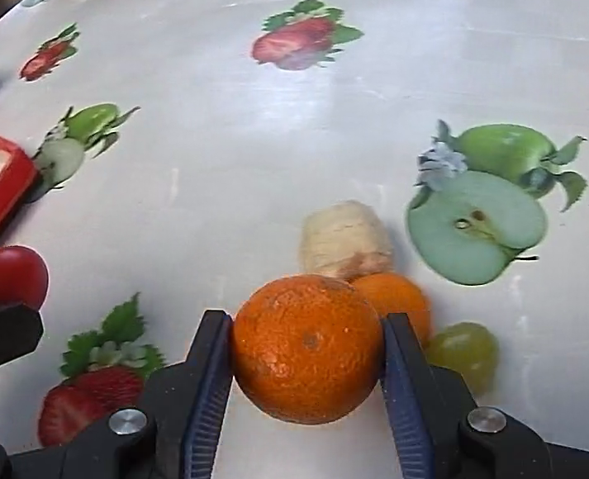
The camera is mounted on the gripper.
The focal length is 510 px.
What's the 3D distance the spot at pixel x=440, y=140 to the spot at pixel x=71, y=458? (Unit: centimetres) 21 cm.
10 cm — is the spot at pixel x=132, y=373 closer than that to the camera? No.
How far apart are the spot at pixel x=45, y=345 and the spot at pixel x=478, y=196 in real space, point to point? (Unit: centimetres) 22 cm.
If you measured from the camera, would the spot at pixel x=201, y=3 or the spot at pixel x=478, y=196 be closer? The spot at pixel x=478, y=196.
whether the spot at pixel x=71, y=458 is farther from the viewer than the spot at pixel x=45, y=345 No.
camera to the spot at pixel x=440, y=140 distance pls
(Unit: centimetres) 23 cm.
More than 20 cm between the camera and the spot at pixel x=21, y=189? Yes.
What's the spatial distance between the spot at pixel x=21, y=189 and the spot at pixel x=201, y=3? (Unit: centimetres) 22 cm.
